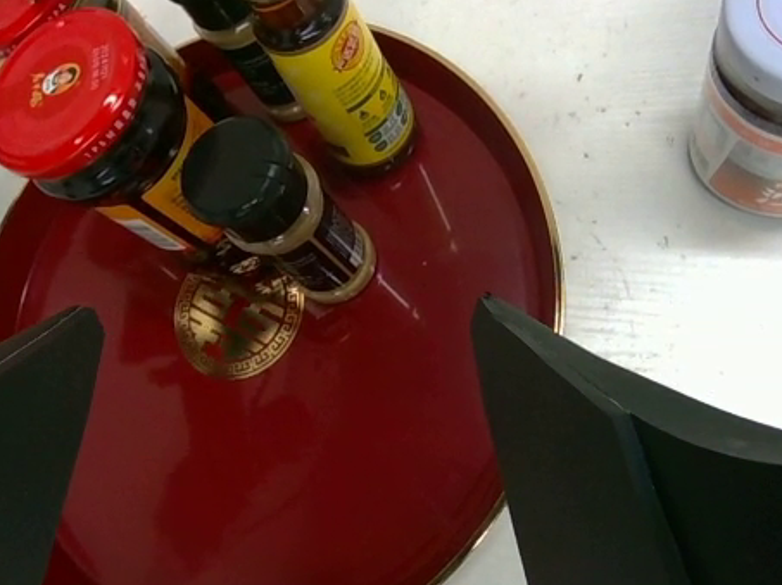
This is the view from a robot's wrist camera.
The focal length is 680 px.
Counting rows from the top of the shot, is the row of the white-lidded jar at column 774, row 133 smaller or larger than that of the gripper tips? smaller
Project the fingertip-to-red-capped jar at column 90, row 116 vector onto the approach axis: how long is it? 89 millimetres
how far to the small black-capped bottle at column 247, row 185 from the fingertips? 83 millimetres
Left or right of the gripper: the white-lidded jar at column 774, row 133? right
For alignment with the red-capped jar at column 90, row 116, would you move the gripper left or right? left
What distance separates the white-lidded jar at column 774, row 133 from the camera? 208 millimetres
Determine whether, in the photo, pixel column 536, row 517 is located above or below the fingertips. below
